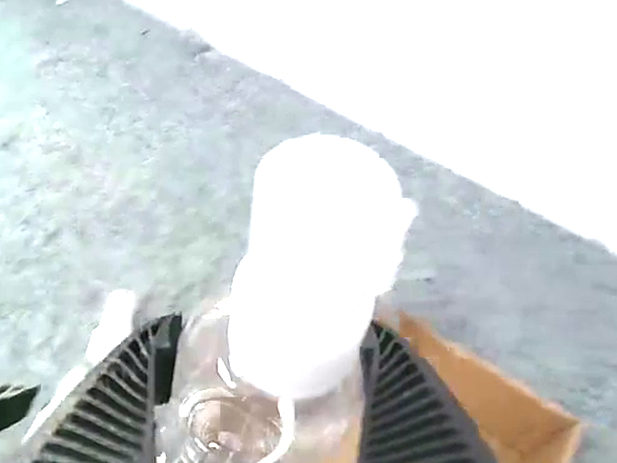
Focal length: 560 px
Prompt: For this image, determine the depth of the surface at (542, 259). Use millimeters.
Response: 508 millimeters

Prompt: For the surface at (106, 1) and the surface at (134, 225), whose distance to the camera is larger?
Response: the surface at (106, 1)

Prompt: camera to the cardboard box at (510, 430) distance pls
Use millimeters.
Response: 376 millimeters

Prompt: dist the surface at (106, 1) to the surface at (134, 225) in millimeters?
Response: 305 millimeters

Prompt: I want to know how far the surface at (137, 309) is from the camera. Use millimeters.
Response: 388 millimeters

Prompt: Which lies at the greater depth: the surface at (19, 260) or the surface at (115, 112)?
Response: the surface at (115, 112)

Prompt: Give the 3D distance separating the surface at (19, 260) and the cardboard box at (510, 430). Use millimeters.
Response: 354 millimeters

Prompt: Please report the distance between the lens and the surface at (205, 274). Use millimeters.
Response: 417 millimeters

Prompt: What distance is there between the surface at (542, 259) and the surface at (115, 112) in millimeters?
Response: 405 millimeters

